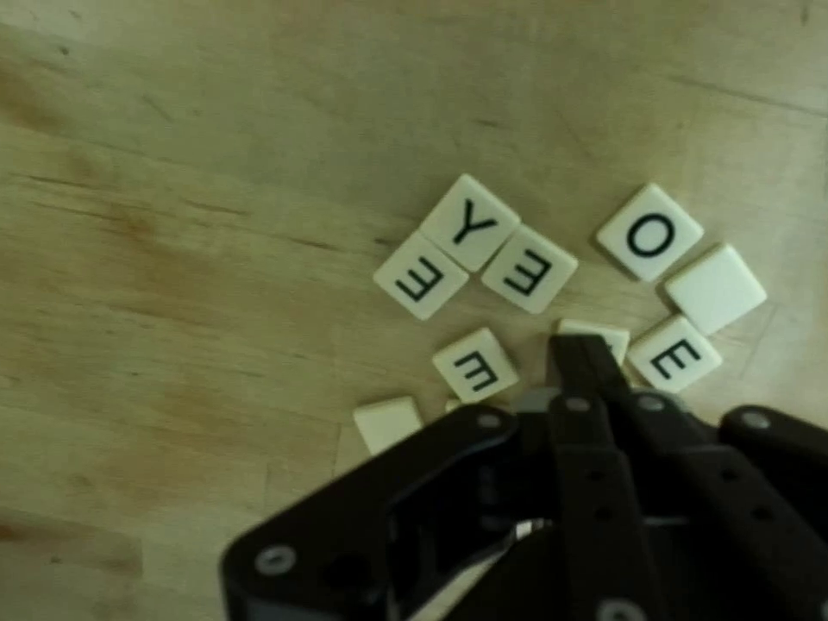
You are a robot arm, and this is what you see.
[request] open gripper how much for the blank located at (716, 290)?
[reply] 19 millimeters
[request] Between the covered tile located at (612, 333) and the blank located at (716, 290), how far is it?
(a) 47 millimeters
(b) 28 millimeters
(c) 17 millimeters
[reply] b
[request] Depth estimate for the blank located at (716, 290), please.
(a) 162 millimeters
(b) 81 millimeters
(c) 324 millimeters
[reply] a
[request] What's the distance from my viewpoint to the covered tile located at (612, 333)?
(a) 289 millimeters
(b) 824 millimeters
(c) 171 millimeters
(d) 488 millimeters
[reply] c
